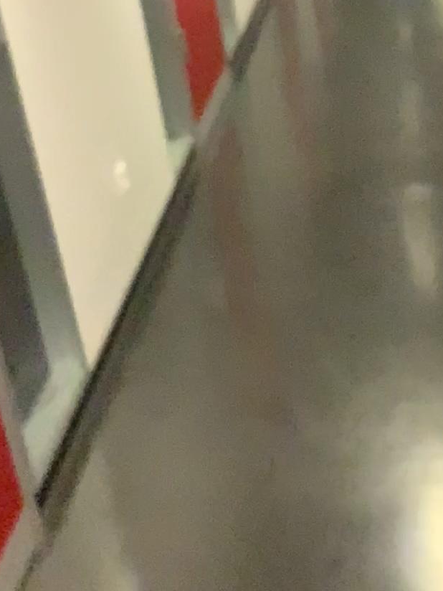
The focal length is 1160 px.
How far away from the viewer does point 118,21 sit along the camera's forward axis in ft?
11.2

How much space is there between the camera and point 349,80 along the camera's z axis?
4.86 meters

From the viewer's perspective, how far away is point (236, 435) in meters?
2.64

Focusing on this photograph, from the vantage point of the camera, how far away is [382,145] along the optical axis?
413 cm

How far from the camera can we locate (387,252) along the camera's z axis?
11.0 ft

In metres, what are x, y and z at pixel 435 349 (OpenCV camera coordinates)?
(0.52, 0.13, 2.82)

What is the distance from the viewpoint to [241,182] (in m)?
4.04

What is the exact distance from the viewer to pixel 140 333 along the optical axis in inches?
126

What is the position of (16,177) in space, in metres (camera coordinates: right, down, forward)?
(-0.47, -0.27, 2.64)

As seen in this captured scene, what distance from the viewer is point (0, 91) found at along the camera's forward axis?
2.58 metres

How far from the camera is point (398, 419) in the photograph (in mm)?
2587
